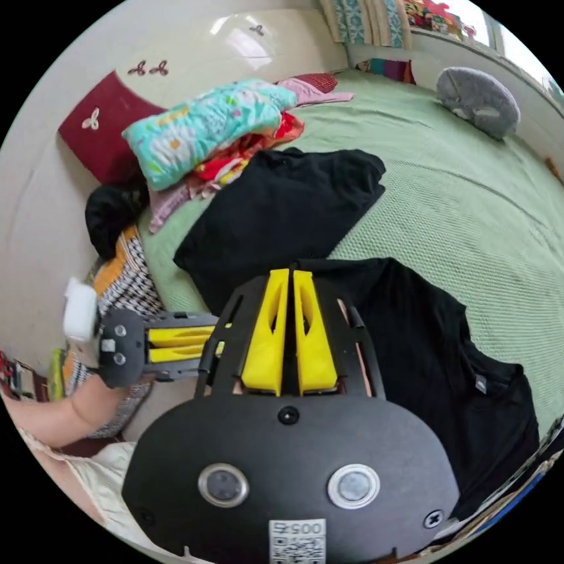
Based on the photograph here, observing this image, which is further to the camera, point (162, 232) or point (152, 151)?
point (162, 232)

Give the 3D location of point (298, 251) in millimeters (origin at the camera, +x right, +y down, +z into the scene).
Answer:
(24, -46, 270)

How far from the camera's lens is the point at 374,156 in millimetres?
255

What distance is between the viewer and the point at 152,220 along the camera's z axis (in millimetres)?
454

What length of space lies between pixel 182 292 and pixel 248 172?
11.89 inches

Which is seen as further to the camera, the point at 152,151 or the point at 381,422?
the point at 152,151

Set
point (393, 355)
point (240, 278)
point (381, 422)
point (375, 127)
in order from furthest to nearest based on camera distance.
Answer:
point (375, 127) > point (240, 278) > point (393, 355) > point (381, 422)

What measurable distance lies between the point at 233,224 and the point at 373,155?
0.290m

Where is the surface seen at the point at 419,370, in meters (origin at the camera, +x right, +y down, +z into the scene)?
(0.178, 0.118, 0.181)

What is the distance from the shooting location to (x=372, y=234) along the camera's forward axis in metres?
0.265

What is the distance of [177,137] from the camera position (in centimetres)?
32.7

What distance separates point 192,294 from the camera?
1.182ft

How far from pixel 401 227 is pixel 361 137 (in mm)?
326

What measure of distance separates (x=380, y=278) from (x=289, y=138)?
496 mm

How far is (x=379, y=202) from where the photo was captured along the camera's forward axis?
0.278 m

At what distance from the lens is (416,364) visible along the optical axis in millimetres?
184

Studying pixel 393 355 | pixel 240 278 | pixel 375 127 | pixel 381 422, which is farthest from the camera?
pixel 375 127

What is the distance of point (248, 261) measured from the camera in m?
0.286

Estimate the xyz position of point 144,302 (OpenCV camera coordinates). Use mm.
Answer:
(-501, 77, 553)

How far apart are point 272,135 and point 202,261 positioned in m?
0.424

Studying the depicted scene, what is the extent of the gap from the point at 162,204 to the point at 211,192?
161mm

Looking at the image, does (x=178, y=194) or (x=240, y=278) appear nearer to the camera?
(x=240, y=278)

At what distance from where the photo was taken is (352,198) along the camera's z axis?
26.7 cm
